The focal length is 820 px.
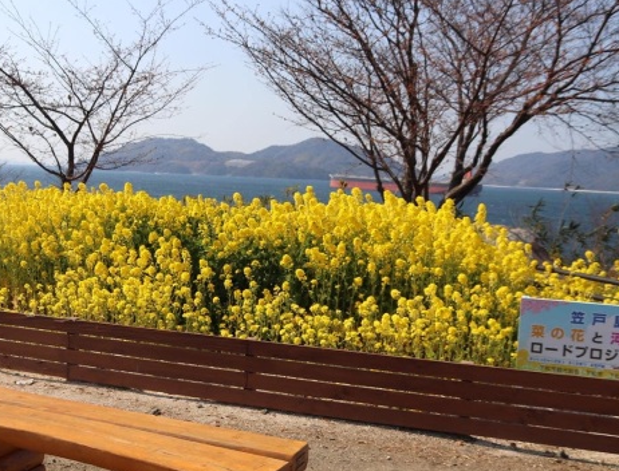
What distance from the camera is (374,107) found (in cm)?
1124

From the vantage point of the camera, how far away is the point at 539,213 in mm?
11858

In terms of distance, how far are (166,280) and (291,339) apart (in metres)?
1.26

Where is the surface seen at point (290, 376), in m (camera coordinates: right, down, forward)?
(-0.13, 0.93, 5.39)

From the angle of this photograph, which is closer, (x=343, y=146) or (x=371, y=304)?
(x=371, y=304)

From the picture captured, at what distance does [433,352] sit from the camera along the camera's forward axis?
619 cm

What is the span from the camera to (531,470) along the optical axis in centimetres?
471

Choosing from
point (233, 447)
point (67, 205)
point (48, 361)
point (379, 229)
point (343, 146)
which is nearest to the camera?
point (233, 447)

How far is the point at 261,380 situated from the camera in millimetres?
5456

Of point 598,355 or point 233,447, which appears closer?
point 233,447

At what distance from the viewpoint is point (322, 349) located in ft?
17.3

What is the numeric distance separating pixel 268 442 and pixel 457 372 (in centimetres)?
186

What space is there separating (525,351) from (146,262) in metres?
3.60

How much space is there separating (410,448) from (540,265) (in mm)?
4583

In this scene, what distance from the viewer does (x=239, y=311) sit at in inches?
262

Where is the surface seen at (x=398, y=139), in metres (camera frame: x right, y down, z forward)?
(1.21, -1.30, 11.18)

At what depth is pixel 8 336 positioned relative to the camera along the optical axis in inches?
244

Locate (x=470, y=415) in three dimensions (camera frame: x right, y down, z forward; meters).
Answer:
(0.98, 1.10, 5.05)

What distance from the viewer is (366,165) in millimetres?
12200

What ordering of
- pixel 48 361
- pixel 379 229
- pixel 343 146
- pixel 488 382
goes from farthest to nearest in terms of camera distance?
pixel 343 146, pixel 379 229, pixel 48 361, pixel 488 382

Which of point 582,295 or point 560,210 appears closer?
point 582,295

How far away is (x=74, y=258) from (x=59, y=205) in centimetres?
148

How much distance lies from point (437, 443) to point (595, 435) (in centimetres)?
92
